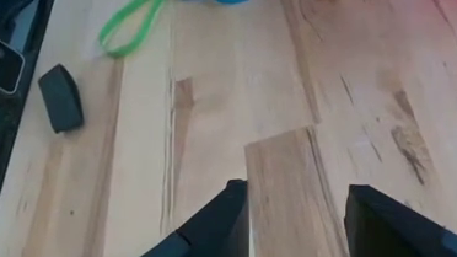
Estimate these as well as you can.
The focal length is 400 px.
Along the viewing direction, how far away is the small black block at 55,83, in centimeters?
28.3cm
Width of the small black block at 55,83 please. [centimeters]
2.3cm
